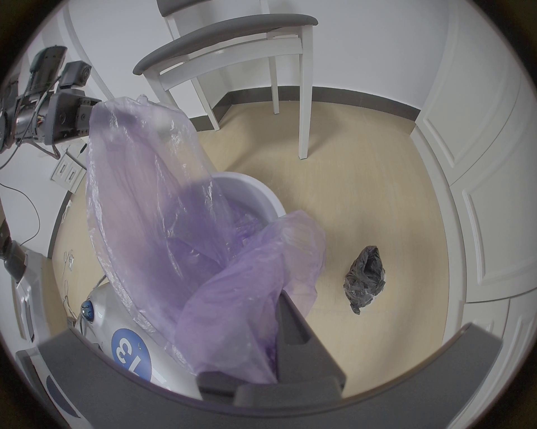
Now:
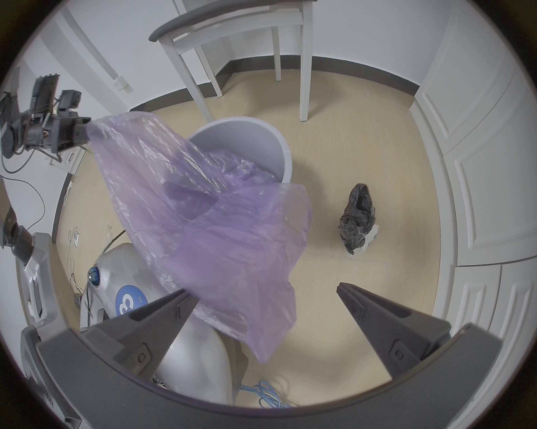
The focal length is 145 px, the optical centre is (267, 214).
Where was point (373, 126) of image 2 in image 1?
[375, 160]
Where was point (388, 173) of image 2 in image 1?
[394, 212]
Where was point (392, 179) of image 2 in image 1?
[399, 218]
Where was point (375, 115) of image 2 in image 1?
[376, 147]
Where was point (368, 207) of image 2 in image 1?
[378, 270]
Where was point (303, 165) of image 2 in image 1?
[304, 210]
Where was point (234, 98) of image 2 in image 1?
[231, 133]
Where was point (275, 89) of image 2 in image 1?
[273, 123]
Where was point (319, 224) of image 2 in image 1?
[322, 277]
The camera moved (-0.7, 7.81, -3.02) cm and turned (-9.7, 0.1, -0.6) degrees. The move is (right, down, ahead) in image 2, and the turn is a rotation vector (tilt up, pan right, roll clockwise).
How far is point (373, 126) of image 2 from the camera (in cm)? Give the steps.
Match in image 1: (375, 160)
Lens distortion: too large to triangulate
Estimated depth ≈ 46.5 cm
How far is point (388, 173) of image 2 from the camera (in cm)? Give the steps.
Match in image 1: (394, 212)
Lens distortion: too large to triangulate
Estimated depth ≈ 41.0 cm
